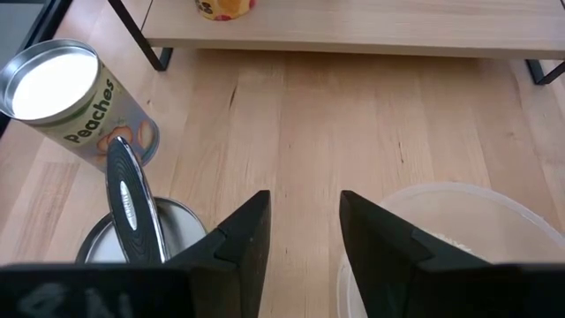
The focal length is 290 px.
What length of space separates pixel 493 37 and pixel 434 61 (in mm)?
55

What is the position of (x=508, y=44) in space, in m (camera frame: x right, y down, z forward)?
(0.203, -0.103, 0.254)

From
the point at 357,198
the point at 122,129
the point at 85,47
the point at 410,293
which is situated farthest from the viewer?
the point at 122,129

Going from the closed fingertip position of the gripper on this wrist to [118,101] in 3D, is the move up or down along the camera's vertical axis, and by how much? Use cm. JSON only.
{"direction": "up", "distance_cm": 6.2}

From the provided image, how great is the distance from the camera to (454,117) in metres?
0.275

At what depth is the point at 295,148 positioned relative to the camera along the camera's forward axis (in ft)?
0.879

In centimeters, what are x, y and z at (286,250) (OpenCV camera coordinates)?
(0.2, 7.4, 23.1)

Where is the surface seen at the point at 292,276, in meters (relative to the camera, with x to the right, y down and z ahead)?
(0.007, 0.092, 0.223)

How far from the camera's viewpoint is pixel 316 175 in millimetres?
256

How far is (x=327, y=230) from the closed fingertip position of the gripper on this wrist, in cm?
13.6

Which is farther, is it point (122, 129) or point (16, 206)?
point (16, 206)

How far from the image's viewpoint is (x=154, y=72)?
31.0cm

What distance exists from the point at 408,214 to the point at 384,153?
0.227 ft

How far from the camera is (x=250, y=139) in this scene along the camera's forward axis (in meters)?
0.273

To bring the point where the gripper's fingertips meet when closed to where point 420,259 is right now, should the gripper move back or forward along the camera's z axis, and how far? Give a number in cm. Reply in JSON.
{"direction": "back", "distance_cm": 5.0}

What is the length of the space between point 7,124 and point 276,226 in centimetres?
29.8

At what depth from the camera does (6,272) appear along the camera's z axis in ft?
0.109

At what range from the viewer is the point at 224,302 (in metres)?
0.048

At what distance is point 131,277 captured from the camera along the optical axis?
3.3 centimetres

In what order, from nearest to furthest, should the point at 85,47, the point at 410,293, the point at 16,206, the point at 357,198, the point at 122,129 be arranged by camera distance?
1. the point at 410,293
2. the point at 357,198
3. the point at 85,47
4. the point at 122,129
5. the point at 16,206

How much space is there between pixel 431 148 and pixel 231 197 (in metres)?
0.188

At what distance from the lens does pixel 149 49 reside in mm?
280

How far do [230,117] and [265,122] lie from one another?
0.035 m

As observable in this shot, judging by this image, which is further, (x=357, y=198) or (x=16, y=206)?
(x=16, y=206)

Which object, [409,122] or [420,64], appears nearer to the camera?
[409,122]

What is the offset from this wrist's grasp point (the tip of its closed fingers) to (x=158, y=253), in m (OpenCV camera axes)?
(-0.067, 0.024, 0.019)
